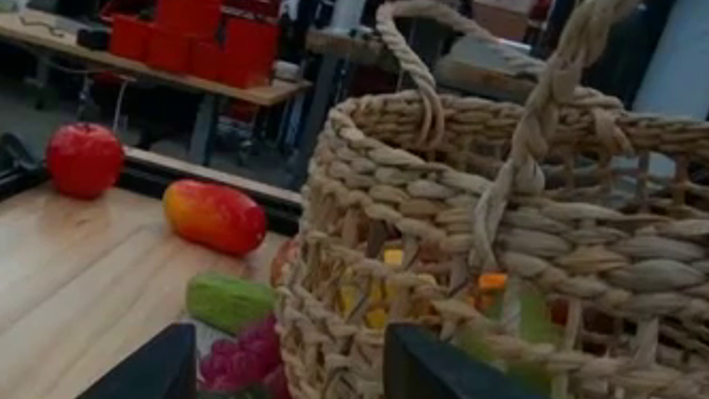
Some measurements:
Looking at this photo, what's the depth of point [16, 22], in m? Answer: 2.36
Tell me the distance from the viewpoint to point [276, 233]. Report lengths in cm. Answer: 76
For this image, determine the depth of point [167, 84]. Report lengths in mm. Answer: 2166
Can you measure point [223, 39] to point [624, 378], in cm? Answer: 215
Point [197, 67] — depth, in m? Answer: 2.17
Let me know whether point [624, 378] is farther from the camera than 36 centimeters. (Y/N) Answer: N.
